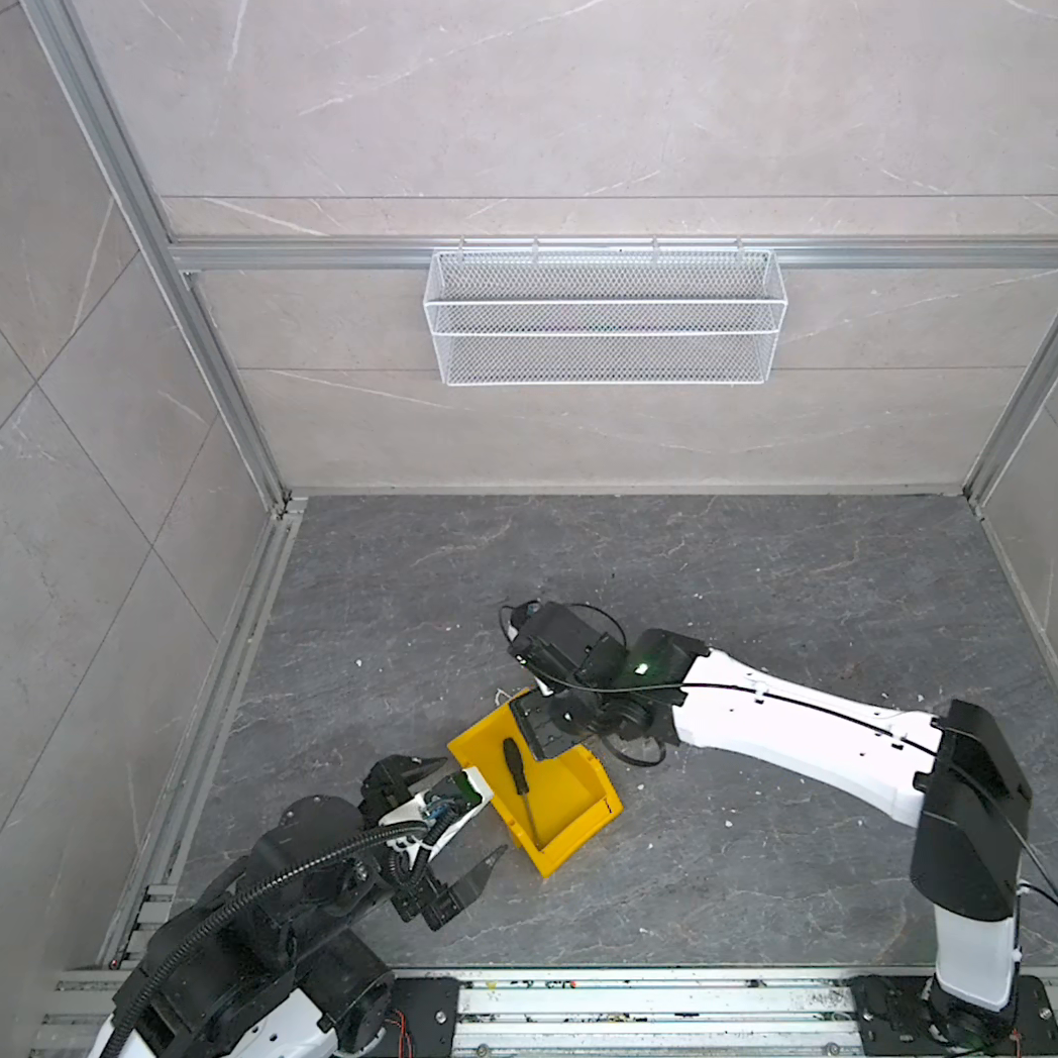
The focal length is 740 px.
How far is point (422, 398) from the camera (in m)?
1.131
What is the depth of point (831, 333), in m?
1.051
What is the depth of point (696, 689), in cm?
55.4
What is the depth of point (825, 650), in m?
1.042
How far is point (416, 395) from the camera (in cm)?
113.7
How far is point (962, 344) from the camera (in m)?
1.069
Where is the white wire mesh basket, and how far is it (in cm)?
(504, 313), 92.4 cm
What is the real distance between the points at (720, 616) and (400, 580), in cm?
48.5
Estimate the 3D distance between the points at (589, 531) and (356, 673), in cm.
41.4
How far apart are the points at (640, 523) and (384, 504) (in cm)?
42.7
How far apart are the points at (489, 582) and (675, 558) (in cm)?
29.1
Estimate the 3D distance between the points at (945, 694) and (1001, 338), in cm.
51.4
